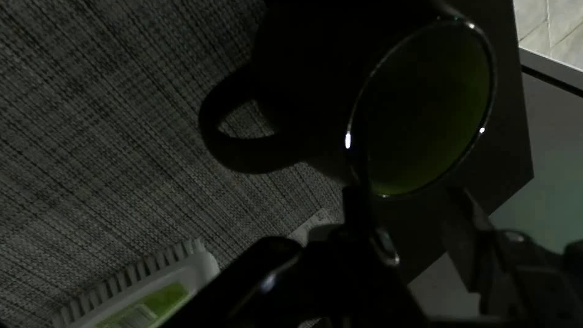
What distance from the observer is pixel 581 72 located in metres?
0.694

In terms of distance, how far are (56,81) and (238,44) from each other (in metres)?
0.093

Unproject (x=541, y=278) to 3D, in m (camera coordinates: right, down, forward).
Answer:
(0.055, 0.025, 0.096)

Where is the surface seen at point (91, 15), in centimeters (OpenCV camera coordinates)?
(-9.3, -6.9, 21.9)

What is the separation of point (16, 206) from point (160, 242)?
0.084m

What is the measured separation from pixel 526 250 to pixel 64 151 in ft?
0.731

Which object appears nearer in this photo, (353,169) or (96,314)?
(353,169)

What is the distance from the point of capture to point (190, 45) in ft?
0.803

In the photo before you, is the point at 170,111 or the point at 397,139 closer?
the point at 397,139

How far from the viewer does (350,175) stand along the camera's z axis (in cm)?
20.1

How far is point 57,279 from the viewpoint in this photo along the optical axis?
28.0 cm

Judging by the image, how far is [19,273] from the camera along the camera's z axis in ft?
0.877

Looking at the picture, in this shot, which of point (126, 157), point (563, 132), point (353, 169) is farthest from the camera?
point (563, 132)

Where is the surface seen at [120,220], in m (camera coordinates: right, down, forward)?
(-0.102, 0.034, 0.279)

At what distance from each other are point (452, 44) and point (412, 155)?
0.183ft

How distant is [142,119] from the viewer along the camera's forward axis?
0.254m

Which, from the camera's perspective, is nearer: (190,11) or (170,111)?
(190,11)

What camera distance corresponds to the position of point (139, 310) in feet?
0.939

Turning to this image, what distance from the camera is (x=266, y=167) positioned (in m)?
0.198

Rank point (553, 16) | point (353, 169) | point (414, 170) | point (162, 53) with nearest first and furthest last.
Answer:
point (353, 169)
point (414, 170)
point (162, 53)
point (553, 16)

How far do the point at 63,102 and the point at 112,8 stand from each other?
5.3cm

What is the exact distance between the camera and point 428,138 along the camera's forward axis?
215 millimetres

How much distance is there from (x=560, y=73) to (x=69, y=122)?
2.401 feet
